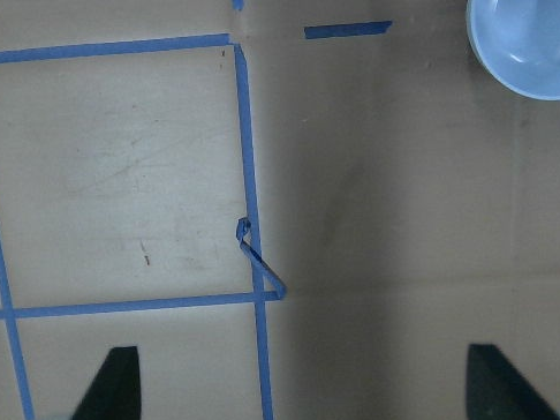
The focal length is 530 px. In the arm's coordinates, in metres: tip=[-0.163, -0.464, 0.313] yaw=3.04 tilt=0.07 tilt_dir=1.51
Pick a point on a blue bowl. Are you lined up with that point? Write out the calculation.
Blue bowl: at (550, 4)
Spot straight below the gripper: (280, 159)
Offset right in the image ≈ 0.223 m
Offset up in the image ≈ 0.127 m
Image right, in the arm's axes = (cos(yaw), sin(yaw)) = (cos(3.04), sin(3.04)) = (-0.995, 0.101)
Image up, in the arm's axes = (-sin(yaw), cos(yaw)) = (-0.101, -0.995)
Move = offset right × image right + offset up × image up = 0.223 × (-0.995, 0.101) + 0.127 × (-0.101, -0.995) = (-0.235, -0.104) m
New position = tip + move = (-0.163, -0.464) + (-0.235, -0.104) = (-0.398, -0.568) m
Length of the move = √((-0.235)² + (-0.104)²) = 0.257 m
Lined up (within 0.02 m)? 0.257 ≥ 0.02, so no
